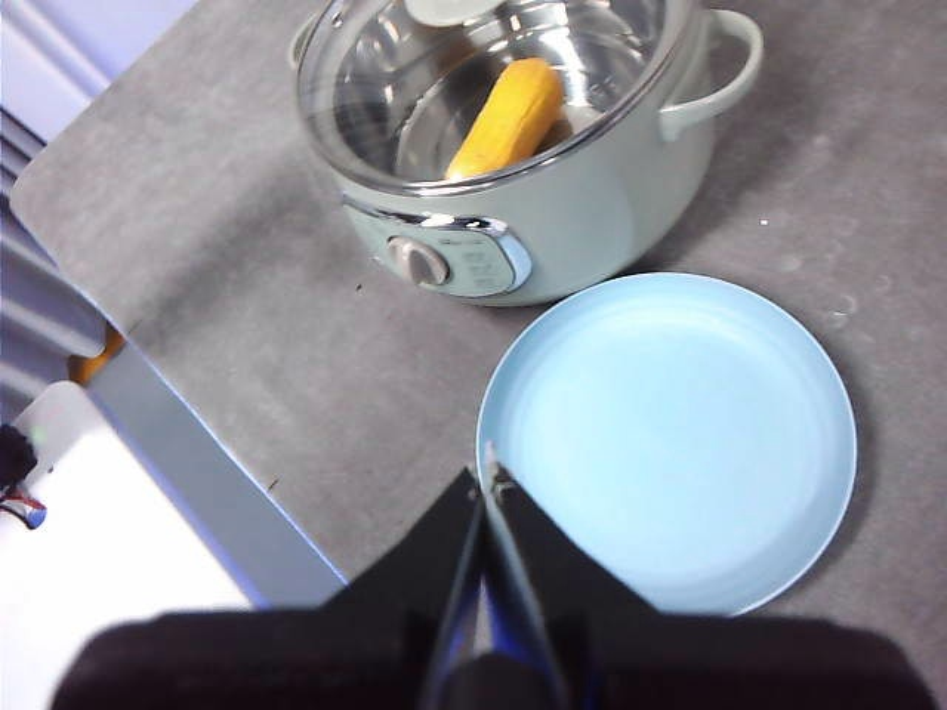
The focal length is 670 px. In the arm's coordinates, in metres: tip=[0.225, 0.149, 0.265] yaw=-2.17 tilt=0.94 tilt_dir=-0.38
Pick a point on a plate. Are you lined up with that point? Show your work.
Plate: pixel (666, 445)
Spot straight below the gripper: (614, 647)
Error right in the image ≈ 0.040 m
Error up in the image ≈ 0.103 m
Image right, in the arm's axes = (cos(yaw), sin(yaw)) = (cos(-2.17), sin(-2.17)) = (-0.564, -0.826)
Image up, in the arm's axes = (-sin(yaw), cos(yaw)) = (0.826, -0.564)
Move = error right × image right + error up × image up = 0.040 × (-0.564, -0.826) + 0.103 × (0.826, -0.564) = (0.063, -0.091) m
Target = tip + move = (0.225, 0.149) + (0.063, -0.091) = (0.288, 0.058) m
Length of the move = √(0.063² + (-0.091)²) = 0.111 m
Lined up (within 0.02 m)? 0.111 ≥ 0.02, so no
